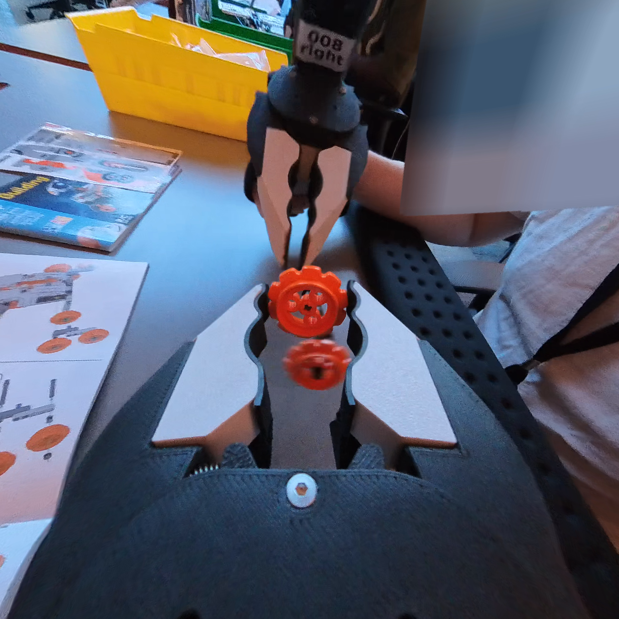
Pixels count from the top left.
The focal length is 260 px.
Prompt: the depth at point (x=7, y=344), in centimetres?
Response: 17 cm.

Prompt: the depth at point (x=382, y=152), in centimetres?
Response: 106 cm.

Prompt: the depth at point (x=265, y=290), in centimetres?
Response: 12 cm.

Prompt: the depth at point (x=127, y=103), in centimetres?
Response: 41 cm.

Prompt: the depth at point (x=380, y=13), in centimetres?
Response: 74 cm.

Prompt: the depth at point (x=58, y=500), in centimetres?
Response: 13 cm.

